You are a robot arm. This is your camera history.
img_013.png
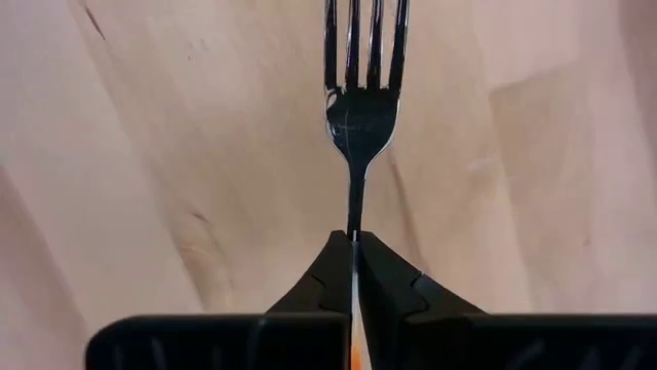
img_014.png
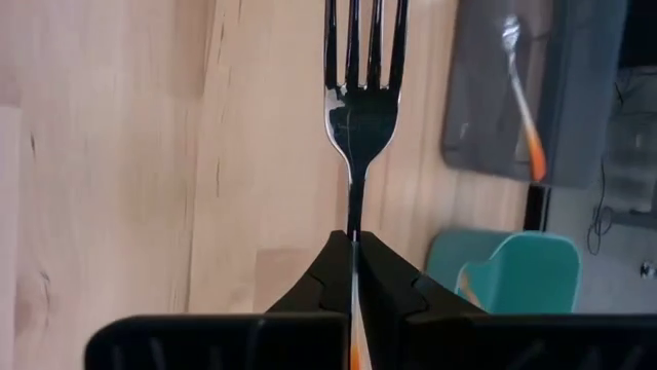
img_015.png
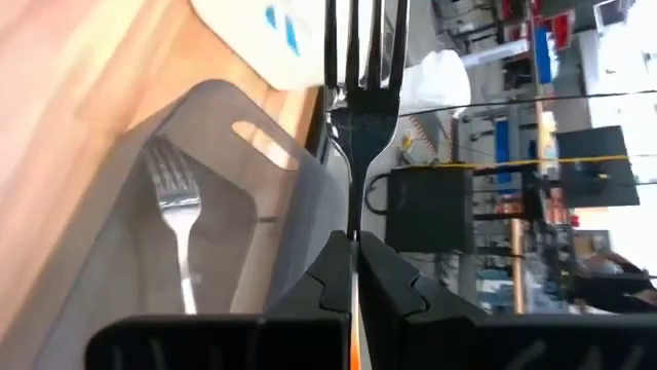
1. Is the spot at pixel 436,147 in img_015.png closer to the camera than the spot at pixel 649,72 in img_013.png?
No
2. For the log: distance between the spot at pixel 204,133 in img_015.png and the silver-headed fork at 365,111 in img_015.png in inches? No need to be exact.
7 inches
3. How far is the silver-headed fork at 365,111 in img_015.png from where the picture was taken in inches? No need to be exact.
4 inches
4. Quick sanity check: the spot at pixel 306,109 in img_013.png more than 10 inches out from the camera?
No
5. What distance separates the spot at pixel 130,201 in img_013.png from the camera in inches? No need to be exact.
5 inches
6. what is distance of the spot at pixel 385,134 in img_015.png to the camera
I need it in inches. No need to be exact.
4 inches
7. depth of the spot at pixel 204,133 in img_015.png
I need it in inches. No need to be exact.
10 inches
